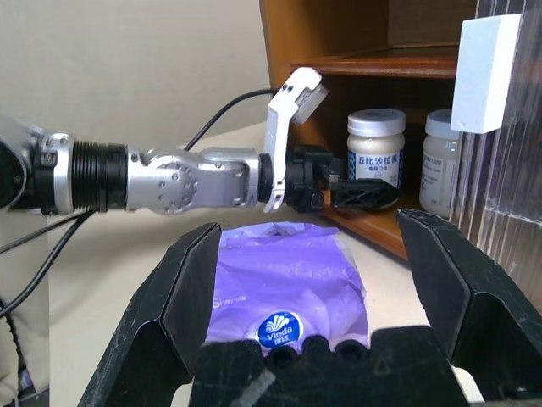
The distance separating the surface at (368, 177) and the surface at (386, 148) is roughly 3.2 cm.
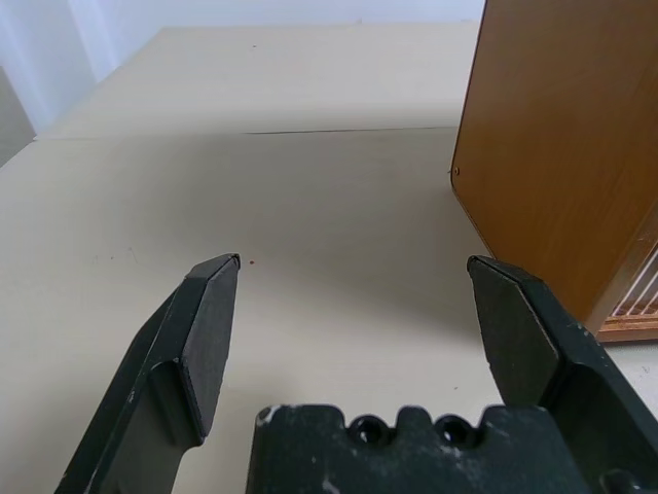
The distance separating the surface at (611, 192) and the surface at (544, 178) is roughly 3.9 cm.
